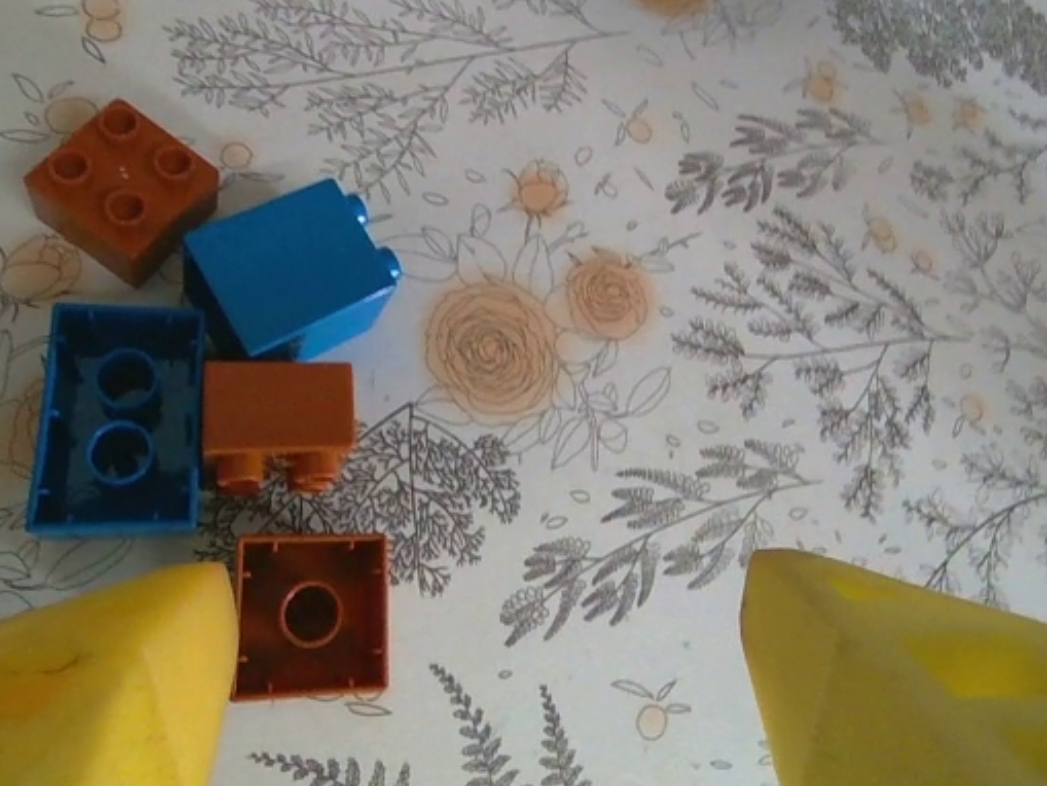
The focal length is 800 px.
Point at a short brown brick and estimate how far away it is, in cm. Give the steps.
Pixel: (278, 422)
Endpoints: (204, 426), (356, 426)
Size in the image = 356 - 204 = 152 px
Actual size ≈ 3.1 cm
Distance = focal length * actual size / size in the image = 800 * 3.1 / 152 = 16.3 cm
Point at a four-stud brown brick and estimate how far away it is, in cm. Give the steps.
Pixel: (122, 188)
Endpoints: (71, 242), (174, 139)
Size in the image = sqrt((174 - 71)^2 + (242 - 139)^2) = 146 px
Actual size ≈ 3.5 cm
Distance = focal length * actual size / size in the image = 800 * 3.5 / 146 = 19.2 cm
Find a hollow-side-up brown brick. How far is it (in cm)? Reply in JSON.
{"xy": [313, 616], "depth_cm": 16.7}
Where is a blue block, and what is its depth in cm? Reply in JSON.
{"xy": [293, 266], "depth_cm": 18.2}
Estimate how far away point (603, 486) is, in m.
0.220
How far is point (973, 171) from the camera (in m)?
0.319
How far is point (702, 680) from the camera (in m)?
0.209
